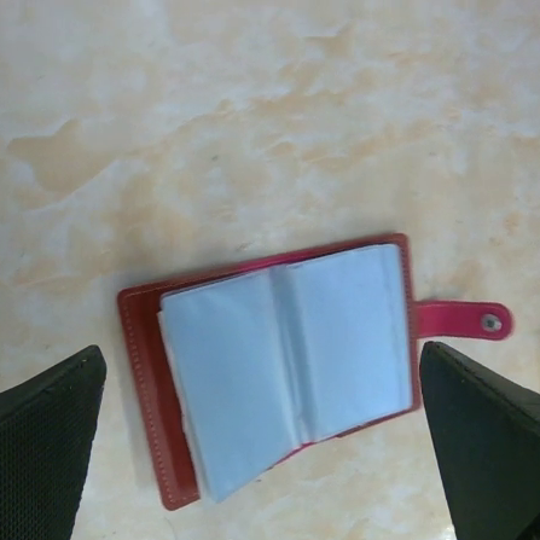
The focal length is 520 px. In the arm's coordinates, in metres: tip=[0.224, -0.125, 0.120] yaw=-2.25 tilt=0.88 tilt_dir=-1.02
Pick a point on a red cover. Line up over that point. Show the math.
Red cover: pixel (436, 318)
Going straight down, the gripper lands at: (189, 320)
Offset right in the picture ≈ 0.147 m
Offset up in the picture ≈ -0.006 m
Picture right, in the arm's axes = (cos(yaw), sin(yaw)) = (cos(-2.25), sin(-2.25)) = (-0.628, -0.778)
Picture up, in the arm's axes = (-sin(yaw), cos(yaw)) = (0.778, -0.628)
Move = offset right × picture right + offset up × picture up = 0.147 × (-0.628, -0.778) + (-0.006) × (0.778, -0.628) = (-0.097, -0.111) m
Goal = tip + move = (0.224, -0.125) + (-0.097, -0.111) = (0.127, -0.236) m
Distance to move = √((-0.097)² + (-0.111)²) = 0.147 m
Lined up to begin with (within 0.02 m)? 0.147 ≥ 0.02, so no
